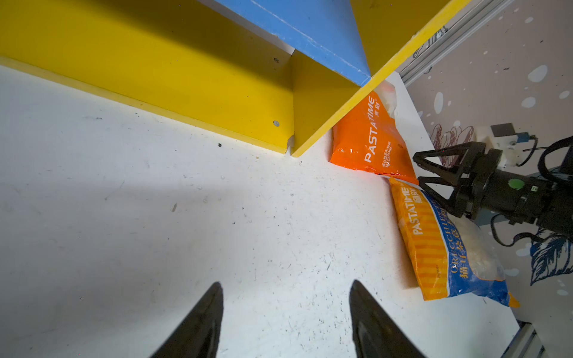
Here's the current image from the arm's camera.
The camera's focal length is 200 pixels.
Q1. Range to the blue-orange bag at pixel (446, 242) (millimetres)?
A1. 320 mm

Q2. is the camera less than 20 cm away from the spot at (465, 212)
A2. No

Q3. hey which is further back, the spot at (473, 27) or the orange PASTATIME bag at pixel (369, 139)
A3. The spot at (473, 27)

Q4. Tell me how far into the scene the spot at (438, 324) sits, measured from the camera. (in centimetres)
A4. 32 cm

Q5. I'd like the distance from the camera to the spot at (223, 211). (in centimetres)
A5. 21 cm

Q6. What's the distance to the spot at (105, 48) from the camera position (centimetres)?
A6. 21 cm

